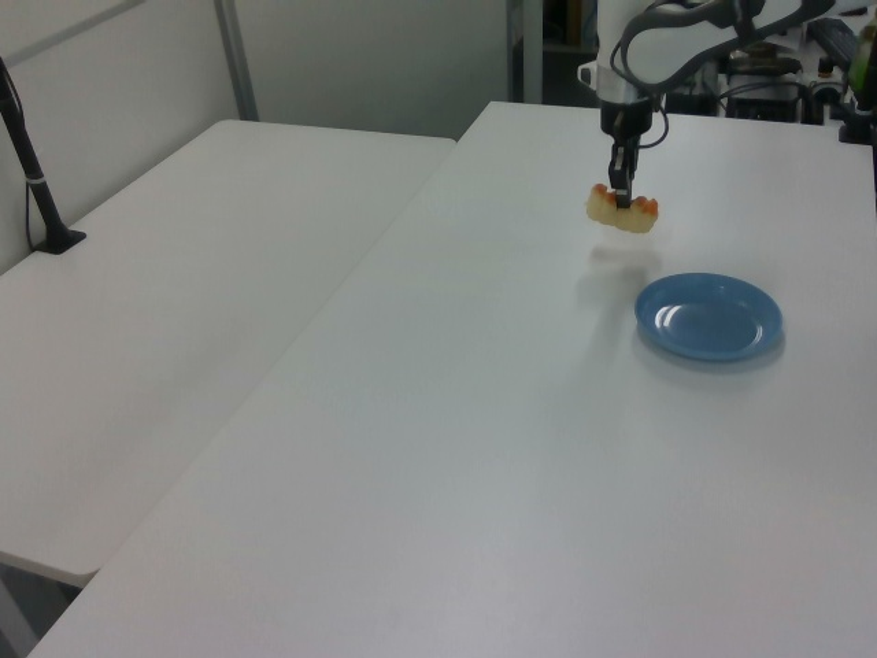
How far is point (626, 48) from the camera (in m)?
1.04
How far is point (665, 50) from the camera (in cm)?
101.0
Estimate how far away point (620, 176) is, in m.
1.23
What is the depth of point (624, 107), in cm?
122.6
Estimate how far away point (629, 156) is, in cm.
124.3
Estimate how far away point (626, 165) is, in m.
1.25
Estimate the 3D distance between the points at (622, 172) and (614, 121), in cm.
7.4
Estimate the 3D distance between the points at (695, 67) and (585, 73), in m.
0.24
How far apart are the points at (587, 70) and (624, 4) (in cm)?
13.7
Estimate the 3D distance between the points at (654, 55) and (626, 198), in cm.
31.2
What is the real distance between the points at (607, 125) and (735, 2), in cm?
28.9
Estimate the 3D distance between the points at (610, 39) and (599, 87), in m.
0.08
